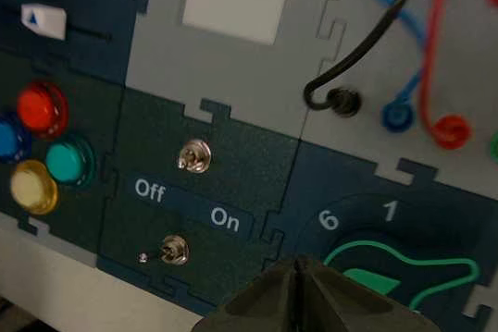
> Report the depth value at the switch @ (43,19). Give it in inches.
~7.8 in.
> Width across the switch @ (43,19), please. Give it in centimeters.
~1.5 cm.
